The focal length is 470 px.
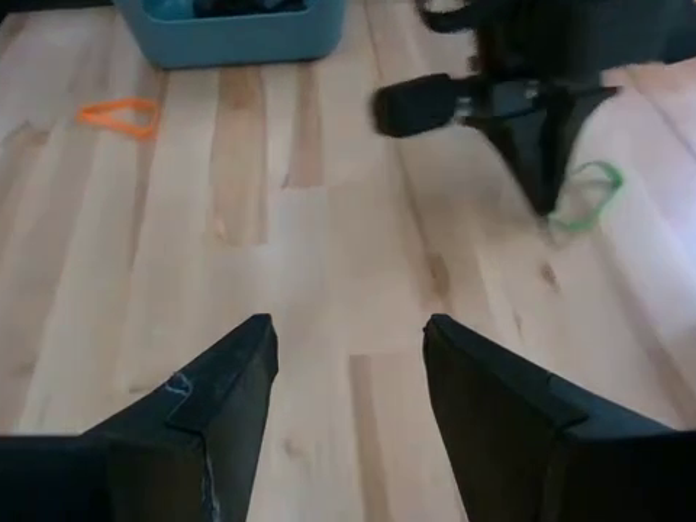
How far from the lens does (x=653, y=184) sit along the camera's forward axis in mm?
341

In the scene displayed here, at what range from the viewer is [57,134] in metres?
0.362

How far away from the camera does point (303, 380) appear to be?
25.5 cm

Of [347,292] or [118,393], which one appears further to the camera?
[347,292]

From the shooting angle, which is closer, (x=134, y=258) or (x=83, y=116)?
(x=134, y=258)

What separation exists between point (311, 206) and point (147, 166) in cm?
13.1

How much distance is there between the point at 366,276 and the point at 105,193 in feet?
0.648

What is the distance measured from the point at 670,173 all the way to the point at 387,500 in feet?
0.982

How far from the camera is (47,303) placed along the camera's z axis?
0.275 metres

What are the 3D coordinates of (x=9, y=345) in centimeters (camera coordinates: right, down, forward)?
(-19.7, 5.0, 25.9)

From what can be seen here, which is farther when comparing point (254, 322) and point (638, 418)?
point (254, 322)

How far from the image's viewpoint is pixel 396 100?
253 millimetres

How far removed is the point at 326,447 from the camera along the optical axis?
0.773 ft

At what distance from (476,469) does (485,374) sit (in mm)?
18

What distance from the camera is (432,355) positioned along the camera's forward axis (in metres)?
0.101

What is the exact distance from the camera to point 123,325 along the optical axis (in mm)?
269

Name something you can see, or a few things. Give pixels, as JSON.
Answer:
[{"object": "orange band", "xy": [119, 113]}]

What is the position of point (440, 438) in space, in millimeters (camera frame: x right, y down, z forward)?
(46, 89, 240)
